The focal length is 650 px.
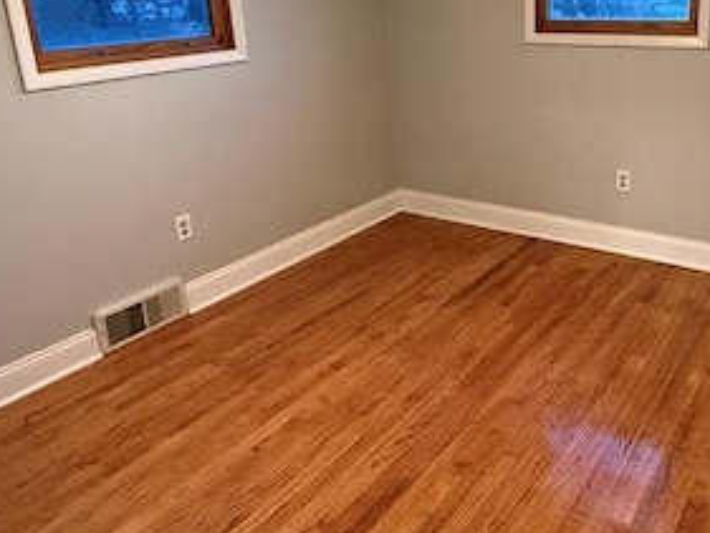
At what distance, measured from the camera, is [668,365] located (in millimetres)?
2379

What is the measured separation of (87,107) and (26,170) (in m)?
0.31

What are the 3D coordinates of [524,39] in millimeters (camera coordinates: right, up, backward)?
(900, 1206, -3191)

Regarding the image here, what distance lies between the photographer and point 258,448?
2.32 metres

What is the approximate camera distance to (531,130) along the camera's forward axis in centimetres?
338

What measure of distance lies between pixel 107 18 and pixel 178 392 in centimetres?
149

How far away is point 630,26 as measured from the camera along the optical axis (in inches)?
111

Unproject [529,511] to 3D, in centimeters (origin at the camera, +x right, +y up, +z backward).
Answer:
(51, -68, -190)

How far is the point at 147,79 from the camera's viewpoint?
2831 millimetres

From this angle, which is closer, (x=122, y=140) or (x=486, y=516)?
(x=486, y=516)

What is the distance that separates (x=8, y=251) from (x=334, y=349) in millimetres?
1219

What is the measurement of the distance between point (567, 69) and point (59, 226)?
7.72ft

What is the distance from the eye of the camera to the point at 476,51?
11.2ft

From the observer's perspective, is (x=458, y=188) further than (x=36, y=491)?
Yes

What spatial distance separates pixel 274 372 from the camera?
2.71 m

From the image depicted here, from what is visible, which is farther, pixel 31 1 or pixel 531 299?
pixel 531 299

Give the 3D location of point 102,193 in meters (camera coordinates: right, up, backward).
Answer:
(-0.96, 0.32, -2.84)

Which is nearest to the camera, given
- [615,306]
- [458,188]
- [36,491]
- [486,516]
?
[486,516]

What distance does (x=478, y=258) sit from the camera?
3.43 meters

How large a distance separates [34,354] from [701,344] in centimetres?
256

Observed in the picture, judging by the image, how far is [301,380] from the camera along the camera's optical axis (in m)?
2.64

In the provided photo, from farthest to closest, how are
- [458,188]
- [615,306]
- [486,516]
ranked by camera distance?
[458,188], [615,306], [486,516]

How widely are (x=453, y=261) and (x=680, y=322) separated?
1220 mm
